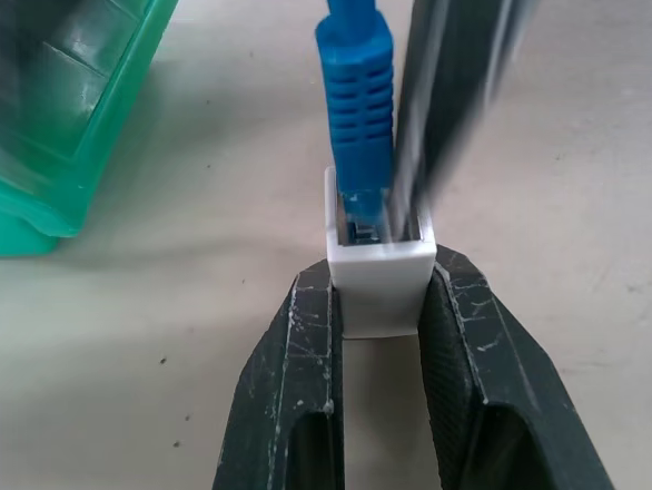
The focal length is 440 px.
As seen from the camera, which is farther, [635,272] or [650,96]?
[650,96]

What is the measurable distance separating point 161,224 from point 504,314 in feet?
0.320

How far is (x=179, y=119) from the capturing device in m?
0.155

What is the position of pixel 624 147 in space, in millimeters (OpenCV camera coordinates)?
(88, -29, 126)

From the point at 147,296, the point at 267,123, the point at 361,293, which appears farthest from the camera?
the point at 267,123

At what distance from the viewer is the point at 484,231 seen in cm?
11.4

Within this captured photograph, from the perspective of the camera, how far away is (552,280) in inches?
4.10

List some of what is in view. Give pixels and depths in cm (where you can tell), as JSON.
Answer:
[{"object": "blue cable", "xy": [352, 97]}, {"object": "white coupler", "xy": [379, 274], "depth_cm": 7.6}]

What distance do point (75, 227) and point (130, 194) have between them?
1.58 inches

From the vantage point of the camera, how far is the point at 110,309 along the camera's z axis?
0.114 m

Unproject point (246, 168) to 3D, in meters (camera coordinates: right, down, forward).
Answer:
(-0.025, -0.024, 0.137)

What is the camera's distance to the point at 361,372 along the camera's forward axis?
92mm

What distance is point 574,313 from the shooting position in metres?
0.099

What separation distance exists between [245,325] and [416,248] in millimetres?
51

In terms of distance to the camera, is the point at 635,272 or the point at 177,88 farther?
the point at 177,88

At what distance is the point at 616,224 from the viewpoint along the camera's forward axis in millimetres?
111

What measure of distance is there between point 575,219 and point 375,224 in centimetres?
7.0

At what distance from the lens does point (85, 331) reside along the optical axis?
11.1 cm
